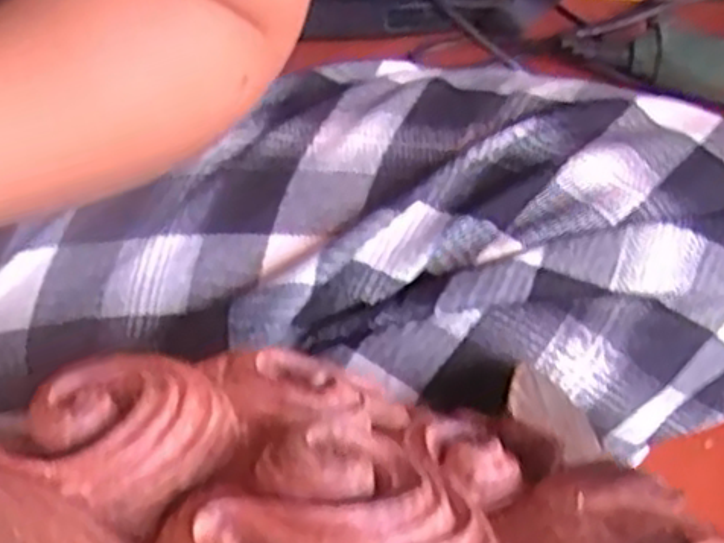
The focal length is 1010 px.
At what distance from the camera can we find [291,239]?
398 millimetres

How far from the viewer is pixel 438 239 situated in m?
0.391

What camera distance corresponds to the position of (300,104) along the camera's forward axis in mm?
435

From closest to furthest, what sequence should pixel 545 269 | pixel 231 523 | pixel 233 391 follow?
pixel 231 523
pixel 233 391
pixel 545 269

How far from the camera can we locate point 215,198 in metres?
0.408

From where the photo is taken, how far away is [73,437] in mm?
225

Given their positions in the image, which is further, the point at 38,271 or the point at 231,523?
the point at 38,271

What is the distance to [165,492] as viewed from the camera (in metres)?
0.221

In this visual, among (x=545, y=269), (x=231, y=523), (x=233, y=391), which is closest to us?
(x=231, y=523)

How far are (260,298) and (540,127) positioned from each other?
12.8 cm

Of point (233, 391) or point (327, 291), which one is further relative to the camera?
point (327, 291)

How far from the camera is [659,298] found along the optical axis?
0.387 m

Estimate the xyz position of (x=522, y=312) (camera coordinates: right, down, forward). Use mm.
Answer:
(61, 16, 384)

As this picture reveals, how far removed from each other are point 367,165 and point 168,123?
0.362 feet

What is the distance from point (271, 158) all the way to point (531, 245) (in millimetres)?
111

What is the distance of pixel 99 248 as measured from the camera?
403mm

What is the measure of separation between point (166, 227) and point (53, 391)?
0.176 m

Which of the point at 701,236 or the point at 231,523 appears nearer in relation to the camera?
the point at 231,523

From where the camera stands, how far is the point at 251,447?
0.234 m

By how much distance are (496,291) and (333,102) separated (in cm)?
10.9

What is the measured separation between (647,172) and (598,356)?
0.243ft

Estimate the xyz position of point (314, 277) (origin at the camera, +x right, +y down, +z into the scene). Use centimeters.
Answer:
(-1.8, 0.3, 37.9)

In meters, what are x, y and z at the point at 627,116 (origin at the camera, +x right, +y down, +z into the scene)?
(0.108, -0.062, 0.413)
